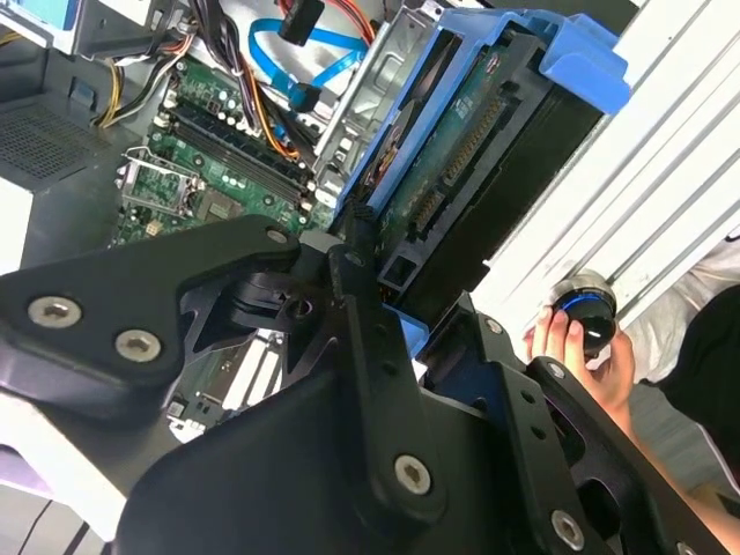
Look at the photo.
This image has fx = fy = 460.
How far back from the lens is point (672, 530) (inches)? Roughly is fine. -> 3in
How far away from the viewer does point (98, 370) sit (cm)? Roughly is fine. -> 6cm
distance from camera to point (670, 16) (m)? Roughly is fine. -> 0.36m
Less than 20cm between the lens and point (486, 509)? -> Yep
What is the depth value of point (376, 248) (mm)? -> 131mm
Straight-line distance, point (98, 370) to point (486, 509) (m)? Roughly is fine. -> 0.06m
